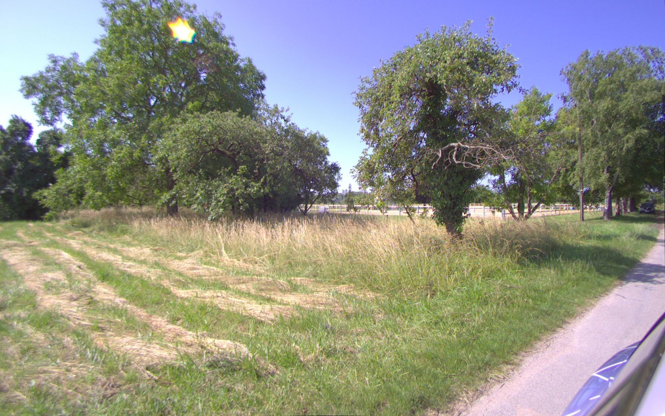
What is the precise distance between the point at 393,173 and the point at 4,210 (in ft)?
97.2

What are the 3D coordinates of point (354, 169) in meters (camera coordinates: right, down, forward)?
(0.81, -1.00, 10.43)

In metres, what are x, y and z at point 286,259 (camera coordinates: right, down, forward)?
(-1.02, 1.31, 8.39)

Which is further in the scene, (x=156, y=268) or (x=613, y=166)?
(x=613, y=166)

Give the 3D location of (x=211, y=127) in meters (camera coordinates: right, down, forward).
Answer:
(-4.67, -2.94, 13.81)

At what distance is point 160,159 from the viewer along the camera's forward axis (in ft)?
46.4

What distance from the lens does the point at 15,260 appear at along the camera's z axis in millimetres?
10510

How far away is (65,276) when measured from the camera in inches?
294

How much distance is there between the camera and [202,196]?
1467 centimetres

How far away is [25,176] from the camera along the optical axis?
24.5 metres

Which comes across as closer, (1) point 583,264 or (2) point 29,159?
(1) point 583,264

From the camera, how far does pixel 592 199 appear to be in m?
34.2

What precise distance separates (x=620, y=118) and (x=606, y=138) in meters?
4.90

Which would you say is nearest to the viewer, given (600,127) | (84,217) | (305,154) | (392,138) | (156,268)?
(156,268)

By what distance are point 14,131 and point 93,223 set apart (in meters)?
12.8

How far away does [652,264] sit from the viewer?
8.81 m

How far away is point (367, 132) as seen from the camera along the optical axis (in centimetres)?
904

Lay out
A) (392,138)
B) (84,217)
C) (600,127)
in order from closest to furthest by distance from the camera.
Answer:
1. (392,138)
2. (84,217)
3. (600,127)

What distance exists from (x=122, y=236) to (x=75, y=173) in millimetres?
5276

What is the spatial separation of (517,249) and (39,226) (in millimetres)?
25338

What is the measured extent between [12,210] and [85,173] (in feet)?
42.2

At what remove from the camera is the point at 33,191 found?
24.3 metres

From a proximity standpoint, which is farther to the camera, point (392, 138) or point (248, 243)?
point (392, 138)
